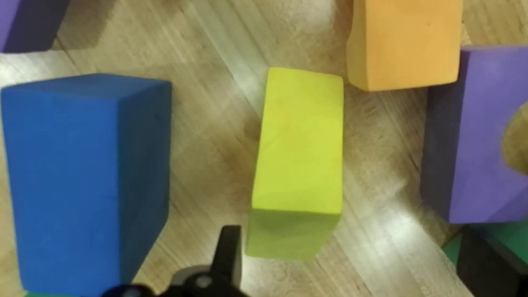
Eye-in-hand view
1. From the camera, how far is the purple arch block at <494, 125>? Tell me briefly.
Estimated at 6.6 inches.
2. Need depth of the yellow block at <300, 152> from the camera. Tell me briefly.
About 6.9 inches from the camera.
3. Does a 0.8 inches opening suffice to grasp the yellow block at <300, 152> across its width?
no
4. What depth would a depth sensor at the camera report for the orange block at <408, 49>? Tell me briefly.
6.2 inches from the camera.
